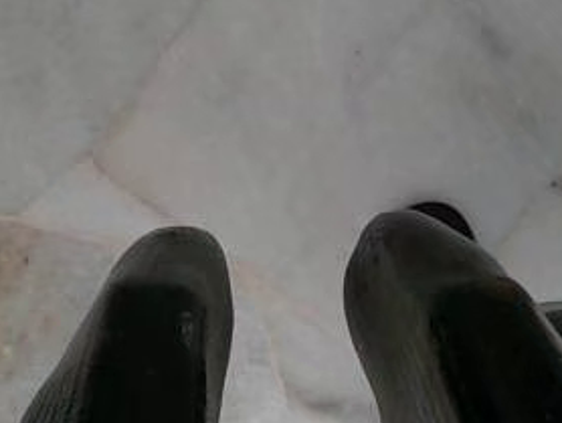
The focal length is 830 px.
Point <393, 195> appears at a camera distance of 68 centimeters.
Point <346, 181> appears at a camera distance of 69 centimeters.
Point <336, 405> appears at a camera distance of 69 centimeters.
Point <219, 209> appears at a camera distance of 70 centimeters.
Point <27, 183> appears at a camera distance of 73 centimeters.
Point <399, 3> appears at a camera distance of 68 centimeters.
